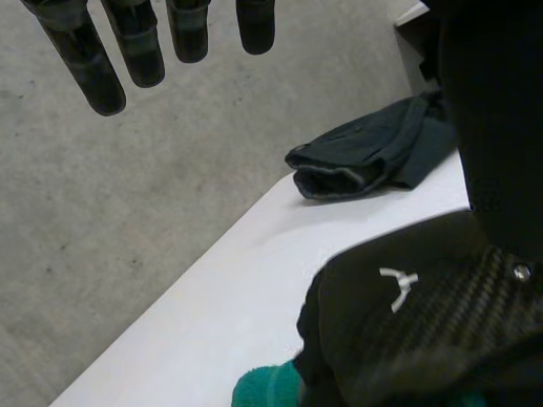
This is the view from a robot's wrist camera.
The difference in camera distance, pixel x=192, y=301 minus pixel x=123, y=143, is -106 millimeters.
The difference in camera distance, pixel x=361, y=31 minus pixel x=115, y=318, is 763 millimeters.
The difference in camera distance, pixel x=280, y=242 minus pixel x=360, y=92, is -710 millimeters.
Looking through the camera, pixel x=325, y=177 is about 661 millimeters away.
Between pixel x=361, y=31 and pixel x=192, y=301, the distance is 1181 millimeters.
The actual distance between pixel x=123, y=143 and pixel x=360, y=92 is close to 874 millimeters.
